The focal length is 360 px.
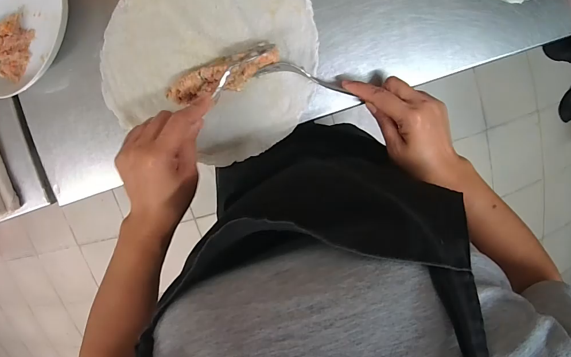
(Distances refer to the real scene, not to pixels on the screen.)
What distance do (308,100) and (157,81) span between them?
0.176 m

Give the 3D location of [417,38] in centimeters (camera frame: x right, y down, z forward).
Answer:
(16.0, -15.8, 37.1)

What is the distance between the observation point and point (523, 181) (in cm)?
130.1

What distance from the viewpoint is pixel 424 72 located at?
384mm

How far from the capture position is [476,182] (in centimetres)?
34.4

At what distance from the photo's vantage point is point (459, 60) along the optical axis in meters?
0.377

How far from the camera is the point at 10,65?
1.121 feet

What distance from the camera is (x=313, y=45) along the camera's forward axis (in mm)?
371

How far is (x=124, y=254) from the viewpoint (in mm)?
318

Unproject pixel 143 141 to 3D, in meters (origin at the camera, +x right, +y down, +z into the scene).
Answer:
(-0.127, -0.033, 0.298)

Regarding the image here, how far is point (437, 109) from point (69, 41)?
446 mm

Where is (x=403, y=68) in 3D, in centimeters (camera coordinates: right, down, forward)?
(14.1, -12.4, 38.2)

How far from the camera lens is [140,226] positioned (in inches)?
12.36

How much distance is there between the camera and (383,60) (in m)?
0.380

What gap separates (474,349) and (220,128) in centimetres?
33.2
